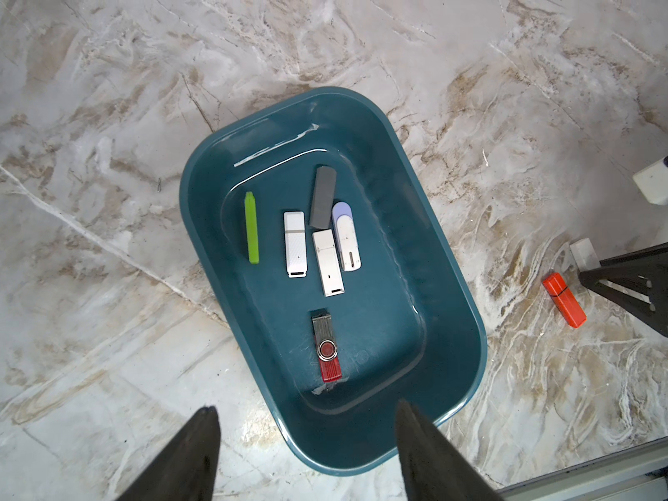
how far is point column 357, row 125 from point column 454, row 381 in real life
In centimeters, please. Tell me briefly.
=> I'd say 20.5 cm.
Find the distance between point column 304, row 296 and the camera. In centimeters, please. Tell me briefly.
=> Somewhere near 25.1 cm.
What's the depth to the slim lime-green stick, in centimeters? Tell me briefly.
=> Depth: 23.2 cm.
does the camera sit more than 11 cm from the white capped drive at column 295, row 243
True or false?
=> true
